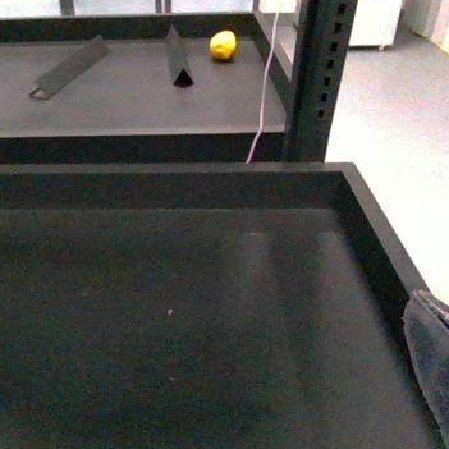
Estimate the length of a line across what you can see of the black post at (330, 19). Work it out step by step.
True size ≈ 7.0 cm
Endpoints: (301, 13), (352, 24)
Size in the image = √((352 − 301)² + (24 − 13)²) = 52 px
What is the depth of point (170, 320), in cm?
62.3
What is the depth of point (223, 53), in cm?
132.5
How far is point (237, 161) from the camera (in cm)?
88.6
